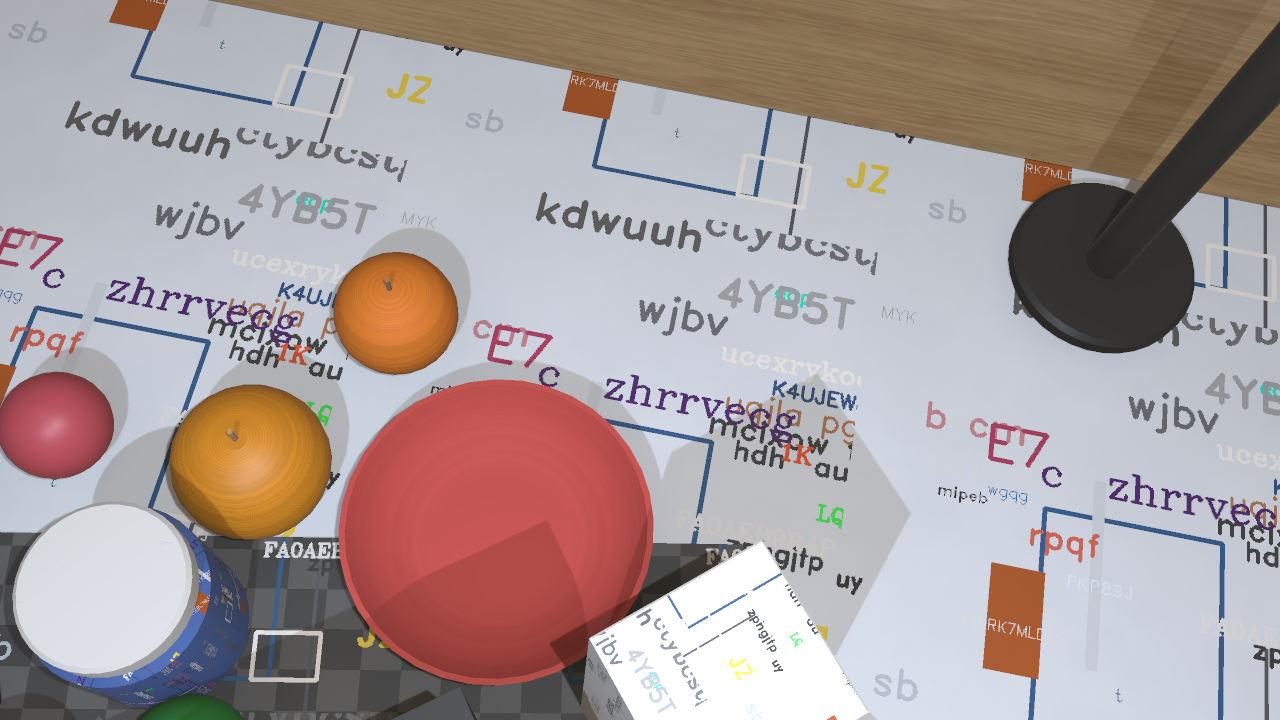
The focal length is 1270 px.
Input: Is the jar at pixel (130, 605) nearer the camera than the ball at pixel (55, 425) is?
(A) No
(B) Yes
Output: B
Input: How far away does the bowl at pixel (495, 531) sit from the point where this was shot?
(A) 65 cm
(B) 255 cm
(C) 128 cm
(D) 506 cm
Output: A
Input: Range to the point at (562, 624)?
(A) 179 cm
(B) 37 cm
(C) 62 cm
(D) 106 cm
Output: C
